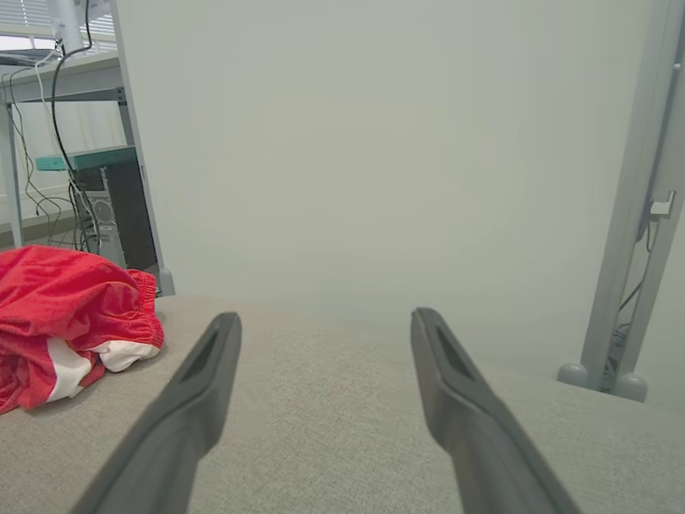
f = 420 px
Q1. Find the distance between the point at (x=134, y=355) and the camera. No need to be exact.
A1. ~0.39 metres

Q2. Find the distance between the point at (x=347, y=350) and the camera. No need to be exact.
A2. ~0.44 metres

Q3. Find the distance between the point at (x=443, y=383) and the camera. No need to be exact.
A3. ~0.08 metres

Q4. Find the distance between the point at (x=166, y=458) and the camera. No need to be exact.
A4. ~0.07 metres

